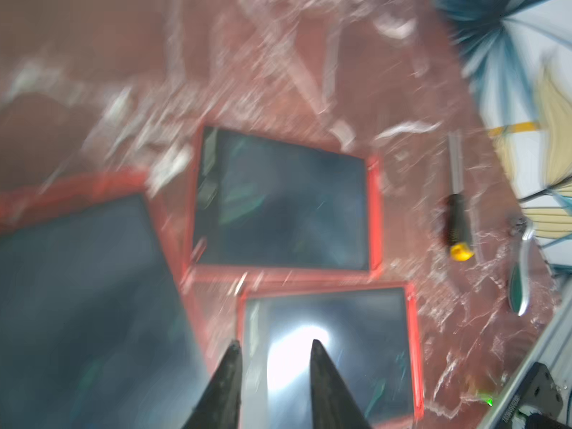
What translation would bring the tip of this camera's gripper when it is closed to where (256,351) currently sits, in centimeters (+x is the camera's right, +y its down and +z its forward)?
(-2.4, 7.1, 13.0)

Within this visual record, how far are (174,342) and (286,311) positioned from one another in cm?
10.4

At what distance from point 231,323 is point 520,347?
446mm

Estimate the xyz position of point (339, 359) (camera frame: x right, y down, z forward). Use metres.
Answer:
(0.055, 0.144, 0.258)

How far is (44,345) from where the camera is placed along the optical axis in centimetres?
16.8

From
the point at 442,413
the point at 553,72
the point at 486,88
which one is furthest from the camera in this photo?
the point at 486,88

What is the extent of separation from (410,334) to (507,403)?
193 mm

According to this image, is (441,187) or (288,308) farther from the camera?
(441,187)

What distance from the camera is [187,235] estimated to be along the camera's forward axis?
21.5 cm

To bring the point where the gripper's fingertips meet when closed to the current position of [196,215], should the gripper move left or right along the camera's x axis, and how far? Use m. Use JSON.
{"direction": "left", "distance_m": 0.079}

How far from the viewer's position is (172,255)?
20.7cm

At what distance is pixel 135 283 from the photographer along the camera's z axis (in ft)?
0.635

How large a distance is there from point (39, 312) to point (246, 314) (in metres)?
0.157

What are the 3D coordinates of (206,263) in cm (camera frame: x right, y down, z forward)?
(-7.4, 4.2, 21.8)

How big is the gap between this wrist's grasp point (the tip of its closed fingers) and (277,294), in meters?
0.147

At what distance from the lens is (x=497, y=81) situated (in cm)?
46.7

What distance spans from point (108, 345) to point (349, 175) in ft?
0.911

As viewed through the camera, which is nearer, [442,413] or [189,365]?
[189,365]

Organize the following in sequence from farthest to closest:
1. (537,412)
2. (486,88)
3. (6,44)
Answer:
(486,88)
(537,412)
(6,44)

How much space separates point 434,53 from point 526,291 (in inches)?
14.47

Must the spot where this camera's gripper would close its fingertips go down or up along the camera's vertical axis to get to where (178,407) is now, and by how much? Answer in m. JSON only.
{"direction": "down", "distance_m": 0.100}

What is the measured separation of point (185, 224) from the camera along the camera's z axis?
21.5cm

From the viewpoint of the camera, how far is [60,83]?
0.624 feet

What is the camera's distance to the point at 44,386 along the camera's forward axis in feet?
0.542

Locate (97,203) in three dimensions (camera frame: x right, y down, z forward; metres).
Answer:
(-0.156, -0.009, 0.191)

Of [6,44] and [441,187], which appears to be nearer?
[6,44]

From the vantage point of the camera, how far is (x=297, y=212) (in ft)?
0.847
